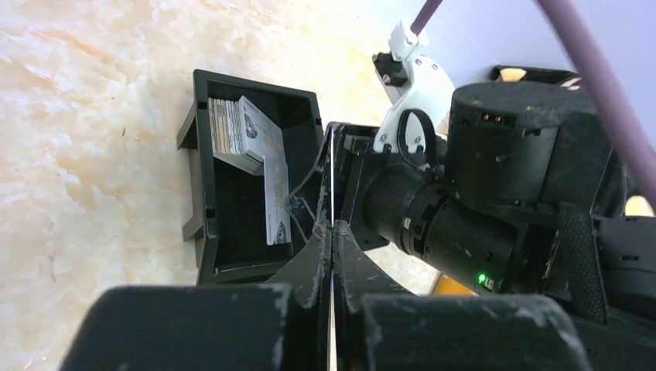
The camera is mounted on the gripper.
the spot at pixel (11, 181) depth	0.25 m
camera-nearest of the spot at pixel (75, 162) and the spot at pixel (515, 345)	The spot at pixel (515, 345)
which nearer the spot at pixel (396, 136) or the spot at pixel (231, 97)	The spot at pixel (396, 136)
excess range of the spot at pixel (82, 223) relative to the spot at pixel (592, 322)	0.13 m
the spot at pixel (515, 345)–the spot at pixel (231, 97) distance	0.30 m
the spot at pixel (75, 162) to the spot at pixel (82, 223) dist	0.05 m
